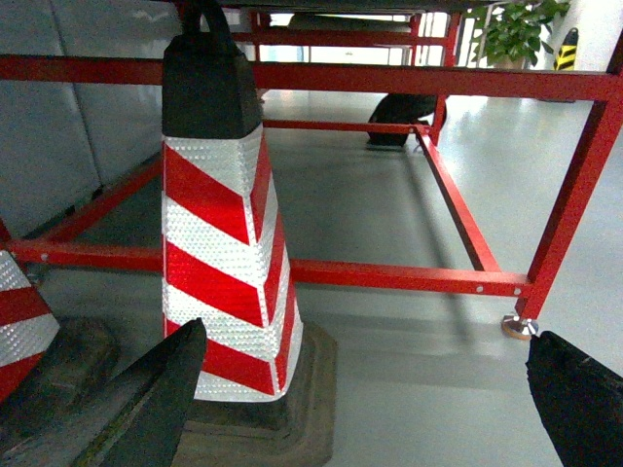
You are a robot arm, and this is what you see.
distance pixel (191, 156) to the castor @ (518, 328) (cm): 81.4
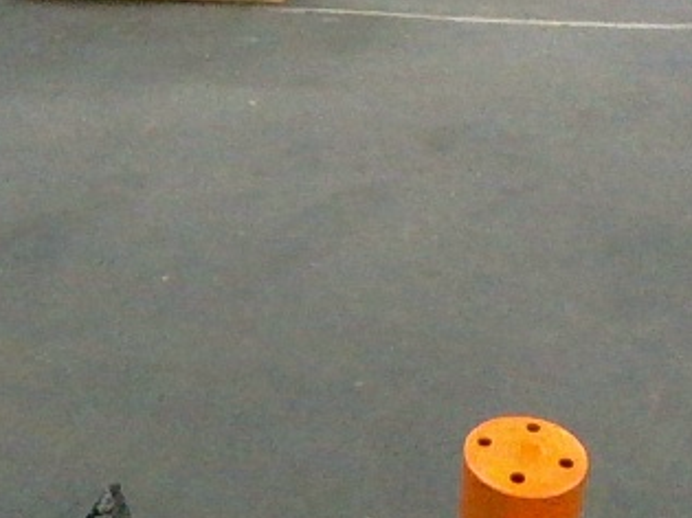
distance pixel (409, 255) to pixel (501, 165) (cm): 21.8
